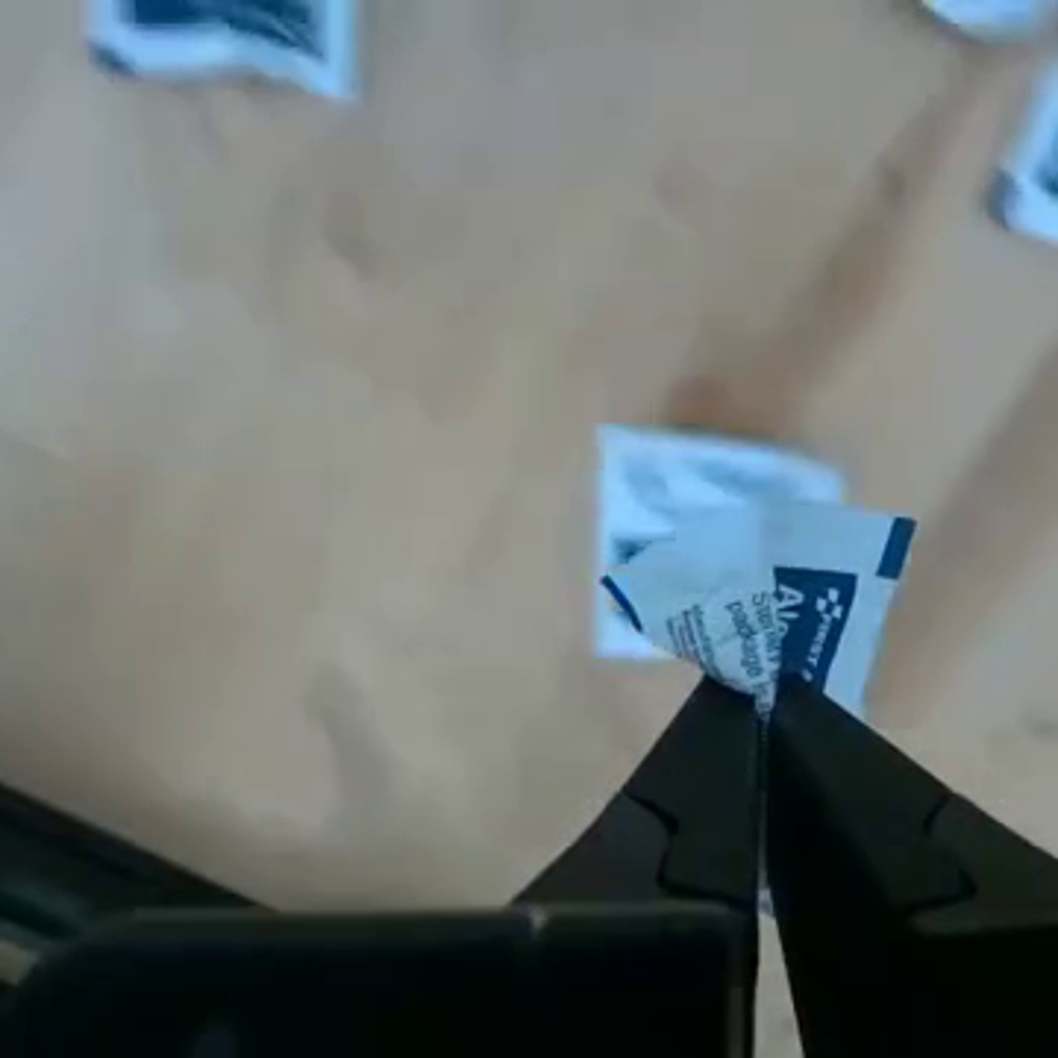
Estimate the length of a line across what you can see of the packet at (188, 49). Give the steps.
Actual span: about 4.5 cm
Edge pixels: (95, 49), (354, 49)
Span in pixels = 354 - 95 = 259 px
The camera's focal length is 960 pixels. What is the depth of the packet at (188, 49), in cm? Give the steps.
Depth = focal length * actual span / span in pixels = 960 * 4.5 / 259 = 16.7 cm
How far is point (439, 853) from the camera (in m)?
0.216
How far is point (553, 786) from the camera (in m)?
0.211
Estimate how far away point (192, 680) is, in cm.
20.2
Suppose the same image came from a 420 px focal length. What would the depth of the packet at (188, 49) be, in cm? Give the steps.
Depth = focal length * actual span / span in pixels = 420 * 4.5 / 259 = 7.3 cm
